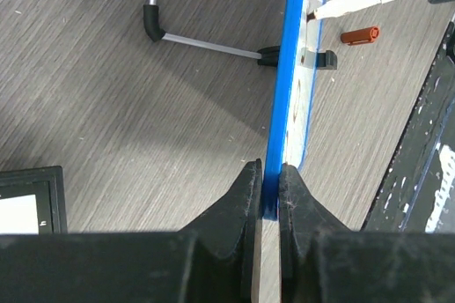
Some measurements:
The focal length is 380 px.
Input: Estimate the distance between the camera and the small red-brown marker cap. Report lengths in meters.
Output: 0.37 meters
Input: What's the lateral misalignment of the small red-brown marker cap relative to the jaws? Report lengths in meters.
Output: Right by 0.09 meters
